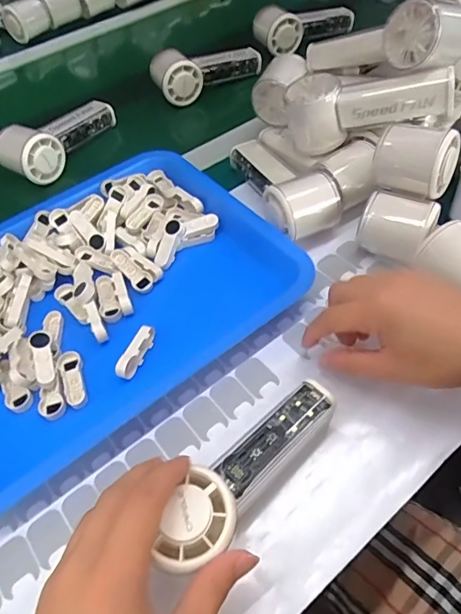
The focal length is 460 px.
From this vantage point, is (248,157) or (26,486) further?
(248,157)

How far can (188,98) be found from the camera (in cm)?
63.3

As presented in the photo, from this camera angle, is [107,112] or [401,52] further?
[107,112]

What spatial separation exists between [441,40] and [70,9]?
0.689m

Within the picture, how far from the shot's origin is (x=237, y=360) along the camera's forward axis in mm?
383

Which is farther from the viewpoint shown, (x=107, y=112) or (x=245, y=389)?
(x=107, y=112)

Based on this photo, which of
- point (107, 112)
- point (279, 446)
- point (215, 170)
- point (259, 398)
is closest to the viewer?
point (279, 446)

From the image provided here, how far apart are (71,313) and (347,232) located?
0.273 m

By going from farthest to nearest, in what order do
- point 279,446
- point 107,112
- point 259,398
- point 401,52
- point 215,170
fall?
1. point 107,112
2. point 215,170
3. point 401,52
4. point 259,398
5. point 279,446

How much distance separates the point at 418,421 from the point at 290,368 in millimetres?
103

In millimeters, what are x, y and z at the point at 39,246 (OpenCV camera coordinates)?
(-177, -56, 426)

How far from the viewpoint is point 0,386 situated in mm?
369

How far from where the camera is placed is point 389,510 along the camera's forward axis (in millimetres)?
307

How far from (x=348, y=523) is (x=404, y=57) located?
398mm

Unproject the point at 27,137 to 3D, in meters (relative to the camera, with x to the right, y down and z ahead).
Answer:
(-0.229, -0.191, 0.520)

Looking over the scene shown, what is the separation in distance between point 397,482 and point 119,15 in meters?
0.919

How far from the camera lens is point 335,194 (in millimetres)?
432

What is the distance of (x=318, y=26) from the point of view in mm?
698

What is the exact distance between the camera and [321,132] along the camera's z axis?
1.505ft

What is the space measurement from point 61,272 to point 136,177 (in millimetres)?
135

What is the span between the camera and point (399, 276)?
313 millimetres

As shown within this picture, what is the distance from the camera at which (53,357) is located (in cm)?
38.5

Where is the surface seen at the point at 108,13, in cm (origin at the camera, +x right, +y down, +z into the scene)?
(-22.6, -54.1, 84.9)
